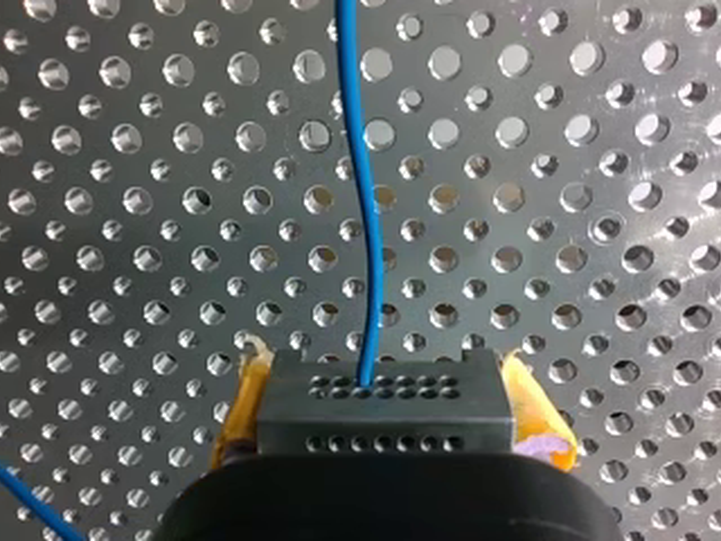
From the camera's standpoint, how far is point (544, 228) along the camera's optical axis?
21.7 centimetres

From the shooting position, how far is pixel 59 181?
22.6 cm

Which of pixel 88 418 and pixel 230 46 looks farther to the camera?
pixel 88 418

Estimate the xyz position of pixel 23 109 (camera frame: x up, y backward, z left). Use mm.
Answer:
(51, -220, 107)

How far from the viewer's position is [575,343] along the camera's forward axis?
22.5 centimetres

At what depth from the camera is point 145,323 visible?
0.790ft

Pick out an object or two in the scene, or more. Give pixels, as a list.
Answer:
- blue cable (366, 204)
- black connector (386, 402)

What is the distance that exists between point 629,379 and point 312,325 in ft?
0.362

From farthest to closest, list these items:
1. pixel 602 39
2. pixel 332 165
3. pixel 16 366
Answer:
pixel 16 366 > pixel 332 165 > pixel 602 39

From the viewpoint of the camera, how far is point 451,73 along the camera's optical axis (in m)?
0.201

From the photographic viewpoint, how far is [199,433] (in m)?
0.257

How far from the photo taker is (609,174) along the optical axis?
20.6 cm

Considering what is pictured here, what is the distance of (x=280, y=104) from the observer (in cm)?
21.2

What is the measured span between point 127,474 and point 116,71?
0.151m

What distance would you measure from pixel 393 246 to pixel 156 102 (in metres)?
0.087

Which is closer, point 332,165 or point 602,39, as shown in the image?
point 602,39

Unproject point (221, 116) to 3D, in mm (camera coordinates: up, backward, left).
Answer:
(48, -212, 43)

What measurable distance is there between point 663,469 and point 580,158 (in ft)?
0.391
